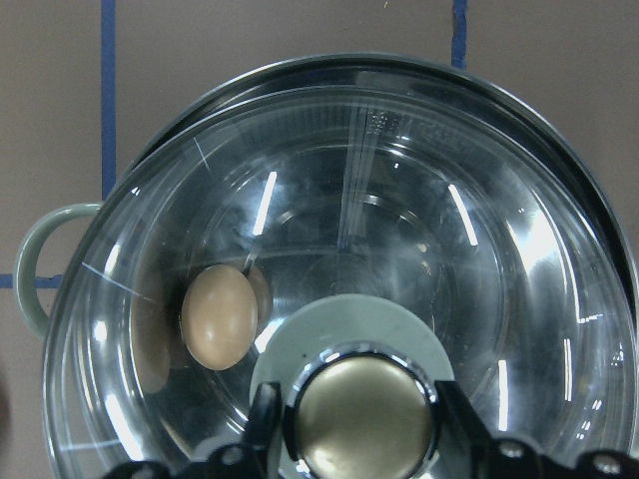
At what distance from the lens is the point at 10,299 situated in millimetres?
333

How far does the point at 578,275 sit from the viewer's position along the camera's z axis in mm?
207

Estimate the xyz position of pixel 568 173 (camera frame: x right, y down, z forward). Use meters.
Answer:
(0.103, -0.028, 0.194)

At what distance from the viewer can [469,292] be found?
275mm

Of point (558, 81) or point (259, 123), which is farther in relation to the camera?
point (558, 81)

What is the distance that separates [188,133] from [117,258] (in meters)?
0.06

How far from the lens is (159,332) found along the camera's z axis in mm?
228

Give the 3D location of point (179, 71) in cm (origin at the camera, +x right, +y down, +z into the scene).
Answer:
(-9.9, -11.7, 32.3)

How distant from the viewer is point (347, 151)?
25.5 centimetres

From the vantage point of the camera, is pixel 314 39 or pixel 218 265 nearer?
pixel 218 265

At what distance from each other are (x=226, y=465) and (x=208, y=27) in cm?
29.6

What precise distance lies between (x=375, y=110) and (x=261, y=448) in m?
0.15

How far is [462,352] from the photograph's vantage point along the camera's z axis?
27.8 cm

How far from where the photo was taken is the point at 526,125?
0.19m

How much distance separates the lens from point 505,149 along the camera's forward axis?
0.20m

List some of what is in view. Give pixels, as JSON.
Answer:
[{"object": "clear glass lid", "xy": [400, 220]}]

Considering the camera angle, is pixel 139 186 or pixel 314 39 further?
pixel 314 39

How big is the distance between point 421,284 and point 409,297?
0.036ft
